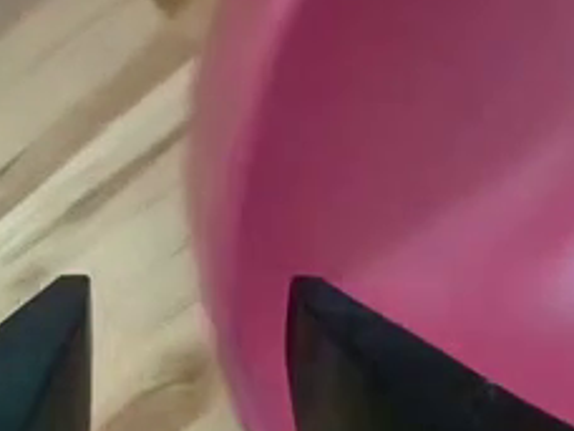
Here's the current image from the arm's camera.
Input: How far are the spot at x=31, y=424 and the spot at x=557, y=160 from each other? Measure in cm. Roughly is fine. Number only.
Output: 14
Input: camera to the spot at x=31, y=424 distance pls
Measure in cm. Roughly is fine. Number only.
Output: 7
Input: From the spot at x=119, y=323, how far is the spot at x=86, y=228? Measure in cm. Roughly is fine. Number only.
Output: 3
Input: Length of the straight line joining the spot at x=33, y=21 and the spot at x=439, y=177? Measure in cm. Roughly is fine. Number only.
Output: 9
